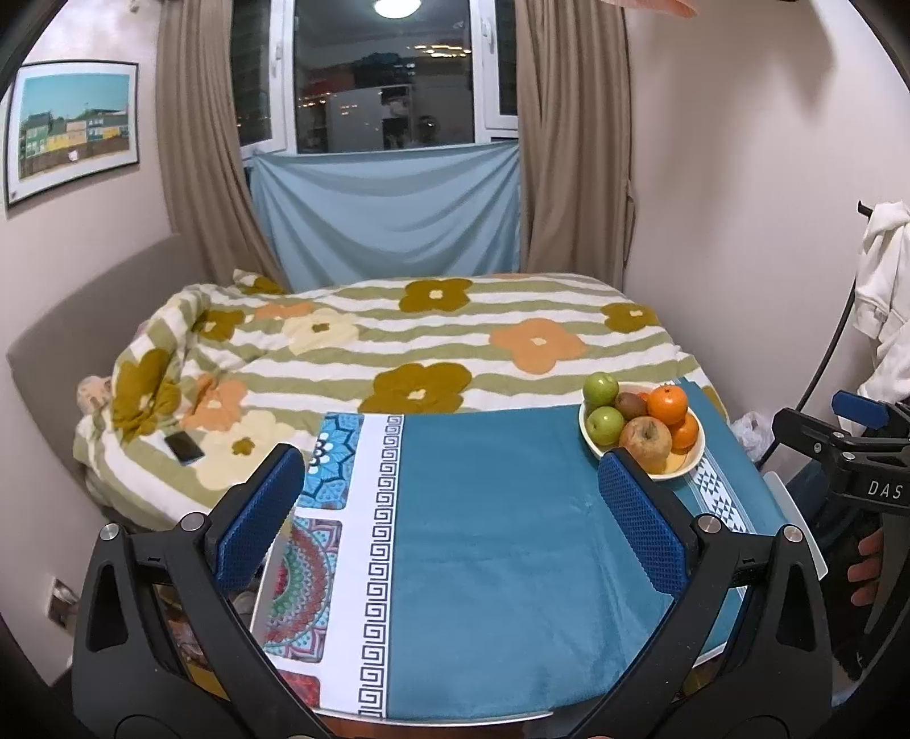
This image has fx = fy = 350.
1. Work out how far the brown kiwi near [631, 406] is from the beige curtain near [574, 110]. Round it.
Around 1.34 m.
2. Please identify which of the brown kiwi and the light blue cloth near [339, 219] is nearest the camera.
Looks like the brown kiwi.
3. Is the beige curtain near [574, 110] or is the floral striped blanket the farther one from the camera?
The beige curtain, by depth.
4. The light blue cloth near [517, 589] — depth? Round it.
The camera is 0.29 m from the light blue cloth near [517, 589].
